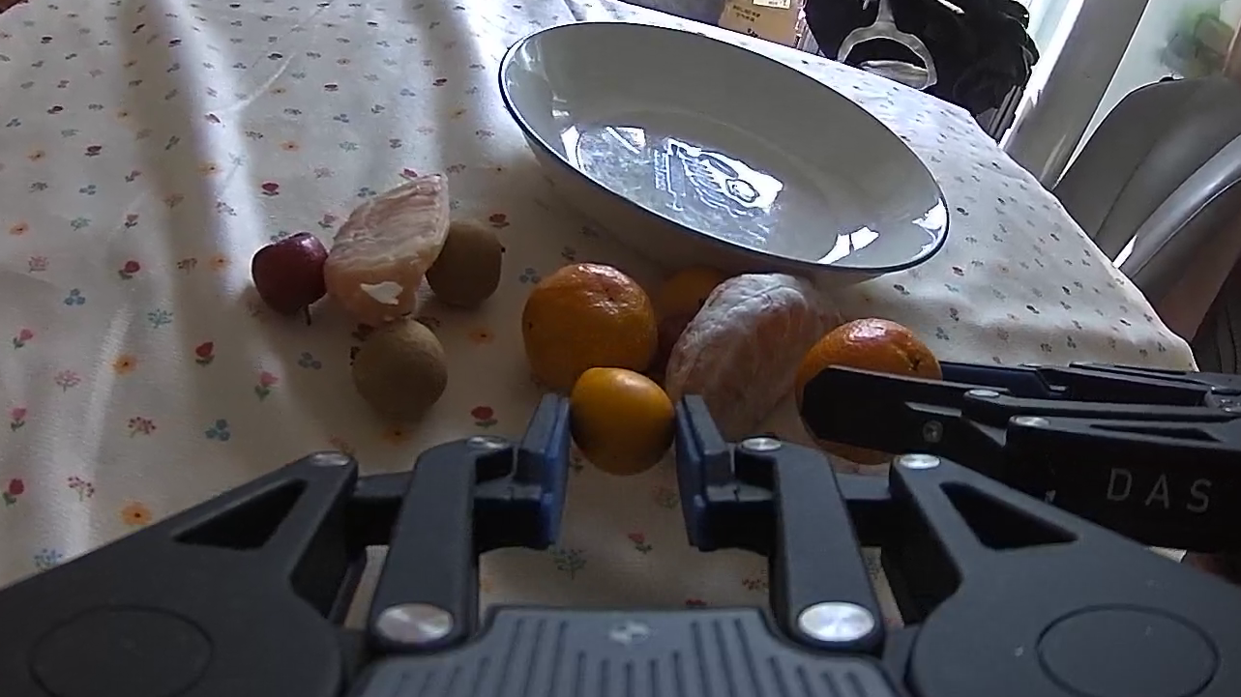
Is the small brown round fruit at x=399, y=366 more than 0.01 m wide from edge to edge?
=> Yes
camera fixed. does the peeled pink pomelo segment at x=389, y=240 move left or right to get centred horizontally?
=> Right
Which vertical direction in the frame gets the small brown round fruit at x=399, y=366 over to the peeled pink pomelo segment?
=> Up
